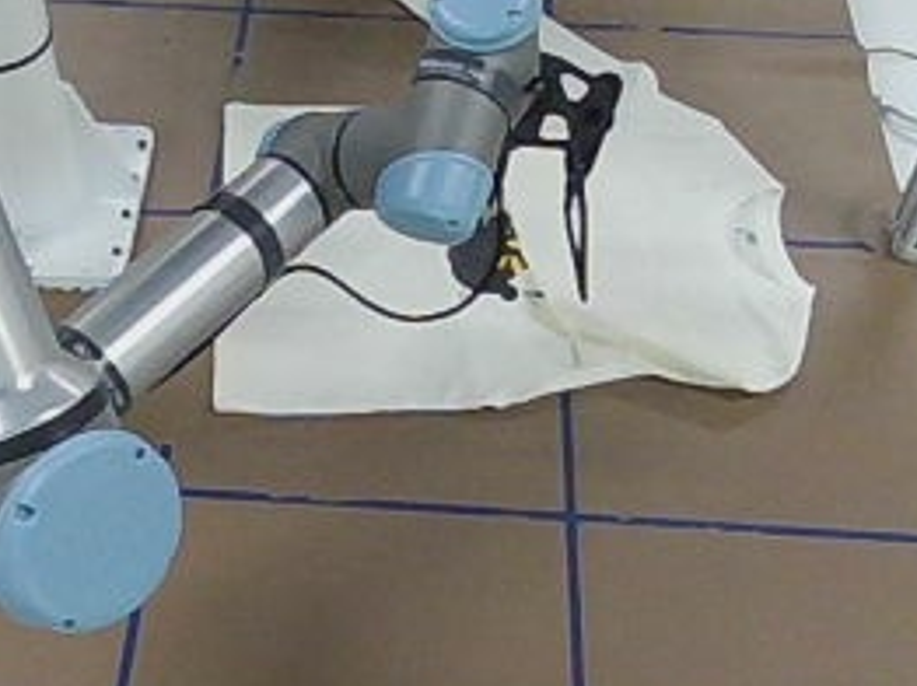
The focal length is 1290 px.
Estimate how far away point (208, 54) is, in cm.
165.6
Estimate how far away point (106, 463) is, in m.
0.698
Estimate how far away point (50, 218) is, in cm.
144.6
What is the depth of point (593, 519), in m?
1.234
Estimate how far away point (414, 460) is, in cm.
127.7
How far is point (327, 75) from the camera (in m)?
1.629
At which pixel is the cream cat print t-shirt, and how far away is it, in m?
(694, 271), 1.436 m
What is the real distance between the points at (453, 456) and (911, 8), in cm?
119.2
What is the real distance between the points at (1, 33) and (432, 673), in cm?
73.8
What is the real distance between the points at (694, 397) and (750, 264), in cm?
21.4
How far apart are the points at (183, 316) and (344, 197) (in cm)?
16.5
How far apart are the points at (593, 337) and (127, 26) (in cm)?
78.4
